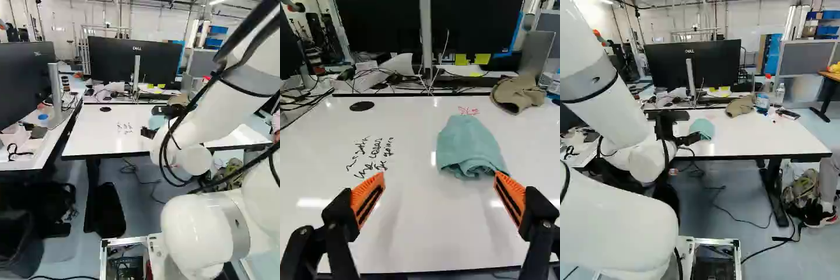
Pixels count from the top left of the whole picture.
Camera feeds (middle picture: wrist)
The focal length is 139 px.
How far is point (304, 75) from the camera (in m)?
0.775
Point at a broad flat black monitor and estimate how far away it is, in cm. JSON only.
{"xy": [479, 27], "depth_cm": 60.1}
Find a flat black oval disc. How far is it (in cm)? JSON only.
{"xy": [362, 105], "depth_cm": 53.3}
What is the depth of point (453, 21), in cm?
58.1
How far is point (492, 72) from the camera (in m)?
0.927
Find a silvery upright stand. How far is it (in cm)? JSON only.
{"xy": [425, 35], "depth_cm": 54.0}
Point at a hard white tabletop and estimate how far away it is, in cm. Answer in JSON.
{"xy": [420, 234], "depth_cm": 20.6}
